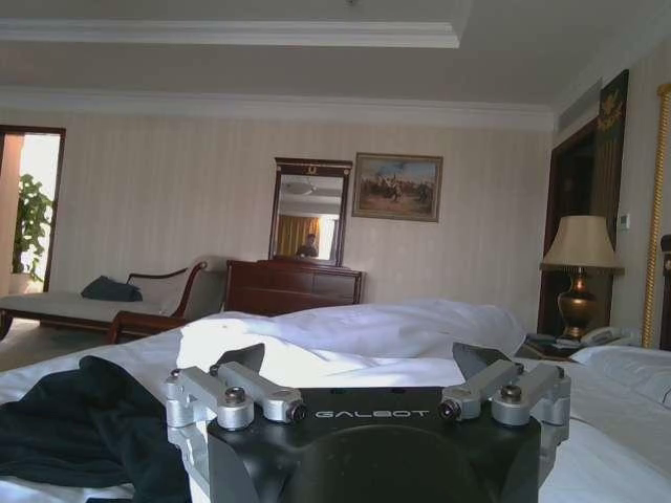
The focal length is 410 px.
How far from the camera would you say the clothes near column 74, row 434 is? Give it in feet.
1.8 ft
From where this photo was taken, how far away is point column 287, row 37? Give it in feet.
9.4 ft
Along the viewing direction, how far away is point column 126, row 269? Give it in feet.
13.0 ft
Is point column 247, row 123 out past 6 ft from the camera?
Yes
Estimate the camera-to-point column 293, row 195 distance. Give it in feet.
12.3 ft
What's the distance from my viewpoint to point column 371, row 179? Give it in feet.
12.1 ft
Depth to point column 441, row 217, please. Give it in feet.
11.8 ft
